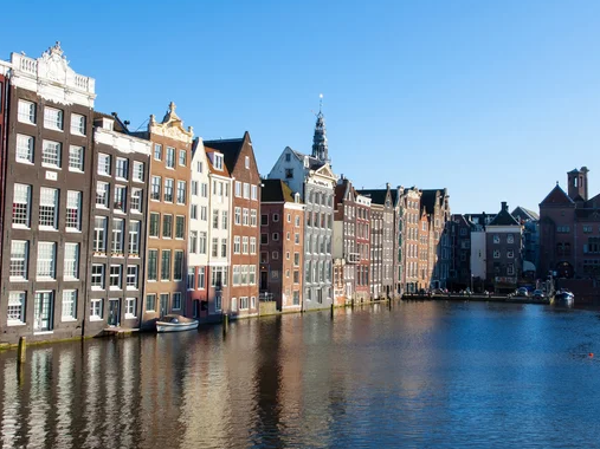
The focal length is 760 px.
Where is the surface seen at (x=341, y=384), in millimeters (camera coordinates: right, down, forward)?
(2374, 9183, 43804)

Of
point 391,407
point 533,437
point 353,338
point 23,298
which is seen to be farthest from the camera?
point 353,338

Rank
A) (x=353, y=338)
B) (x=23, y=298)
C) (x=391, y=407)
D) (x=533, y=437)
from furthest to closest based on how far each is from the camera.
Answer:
(x=353, y=338), (x=23, y=298), (x=391, y=407), (x=533, y=437)

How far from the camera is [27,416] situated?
110 ft

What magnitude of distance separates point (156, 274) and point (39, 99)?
69.3 ft

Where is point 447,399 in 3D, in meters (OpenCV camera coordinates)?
(7.64, 9.07, 39.40)

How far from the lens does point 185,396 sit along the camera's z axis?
129ft

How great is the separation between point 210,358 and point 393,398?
17.3 m

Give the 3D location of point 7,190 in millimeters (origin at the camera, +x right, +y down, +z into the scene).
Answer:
(-20606, -2379, 54269)

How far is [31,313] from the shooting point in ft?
184

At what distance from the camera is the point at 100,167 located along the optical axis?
64.1 metres

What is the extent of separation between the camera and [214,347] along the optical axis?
193 ft

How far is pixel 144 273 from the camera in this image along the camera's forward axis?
69.4 metres

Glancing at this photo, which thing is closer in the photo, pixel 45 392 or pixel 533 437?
pixel 533 437

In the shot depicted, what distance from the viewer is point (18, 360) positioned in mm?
48094

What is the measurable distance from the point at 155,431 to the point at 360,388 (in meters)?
14.3

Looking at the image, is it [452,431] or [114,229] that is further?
[114,229]

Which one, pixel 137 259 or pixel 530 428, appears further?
pixel 137 259

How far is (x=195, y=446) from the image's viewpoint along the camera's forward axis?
29.8 metres

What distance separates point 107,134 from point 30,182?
9.91m

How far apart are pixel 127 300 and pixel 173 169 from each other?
14285 millimetres

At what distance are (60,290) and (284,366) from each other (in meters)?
19.9

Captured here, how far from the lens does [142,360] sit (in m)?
50.7
